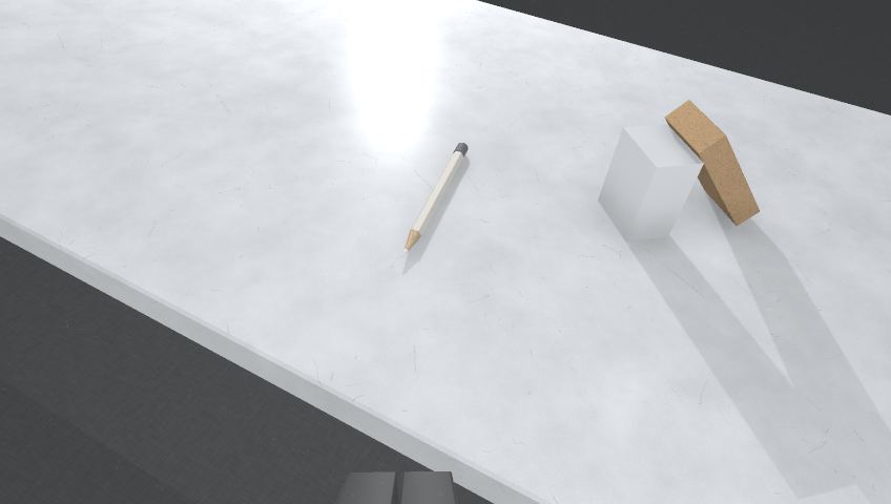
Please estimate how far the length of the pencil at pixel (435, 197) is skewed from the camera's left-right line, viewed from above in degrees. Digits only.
72
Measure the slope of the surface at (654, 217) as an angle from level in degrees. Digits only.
90
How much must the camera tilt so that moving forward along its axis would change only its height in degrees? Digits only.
46
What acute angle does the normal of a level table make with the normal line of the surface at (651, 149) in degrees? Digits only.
0
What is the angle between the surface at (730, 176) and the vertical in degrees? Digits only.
0
